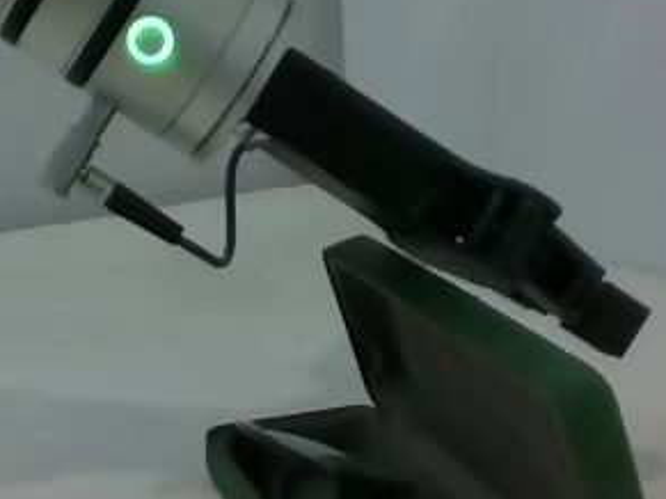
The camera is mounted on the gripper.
Prompt: Check if the point at column 367, row 76 is closer to camera than the point at column 552, row 417. (Y/N)
Response: N

Prompt: Check if the point at column 216, row 321 is closer to camera than the point at column 406, row 214. (Y/N)
Response: N

Prompt: Check if the point at column 316, row 468 is closer to camera than the point at column 580, row 99. (Y/N)
Response: Y

